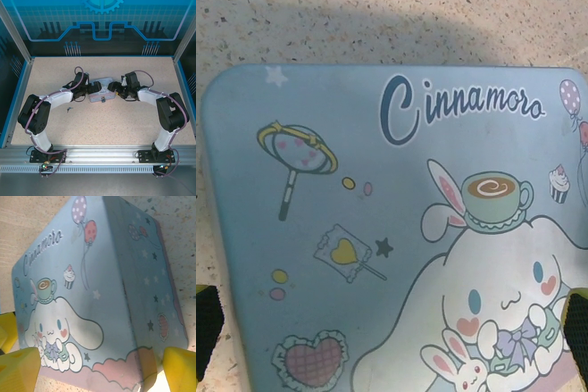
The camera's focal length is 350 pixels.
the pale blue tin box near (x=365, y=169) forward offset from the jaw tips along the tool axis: 2 centimeters.
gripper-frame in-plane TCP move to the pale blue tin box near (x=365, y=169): Left 1 centimeter, then up 3 centimeters.
